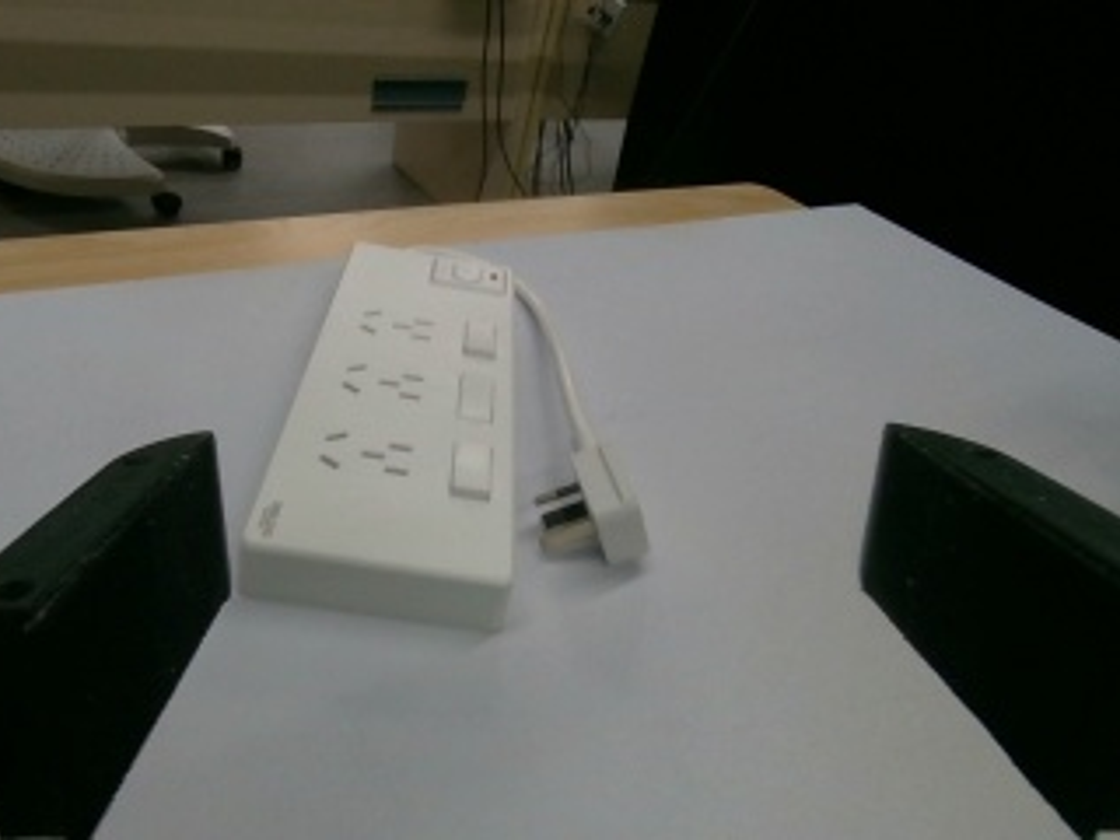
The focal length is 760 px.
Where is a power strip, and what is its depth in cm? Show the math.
Pixel: (400, 435)
Endpoints: (288, 415), (513, 450)
Size in pixels = sqrt((513 - 288)^2 + (450 - 415)^2) = 228 px
True size ≈ 8.4 cm
Depth = focal length * true size / size in pixels = 760 * 8.4 / 228 = 28.0 cm
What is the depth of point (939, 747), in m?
0.24
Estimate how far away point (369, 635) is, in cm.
24.1
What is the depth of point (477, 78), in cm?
162.7
